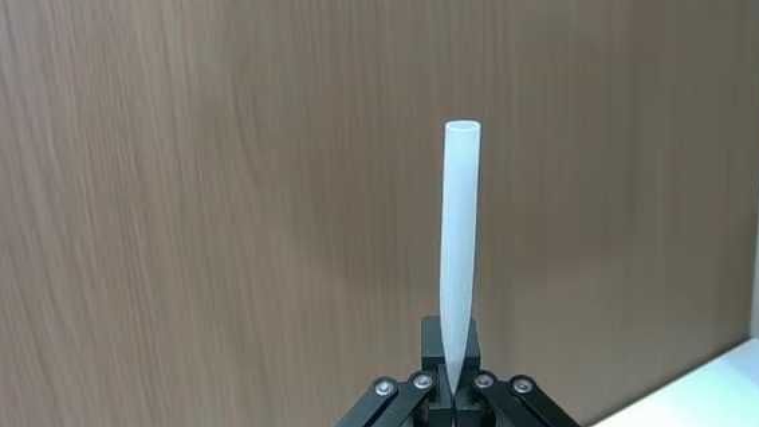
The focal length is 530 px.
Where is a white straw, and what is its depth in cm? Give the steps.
Position in the image: (460, 133)
Endpoints: (451, 388), (463, 121)
Apparent size = √((463 - 451)² + (388 - 121)²) = 267 px
True size ≈ 8.0 cm
Depth = focal length × true size / apparent size = 530 × 8.0 / 267 = 15.9 cm
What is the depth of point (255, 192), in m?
0.341
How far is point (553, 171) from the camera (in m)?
0.491
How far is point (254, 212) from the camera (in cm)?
34.3
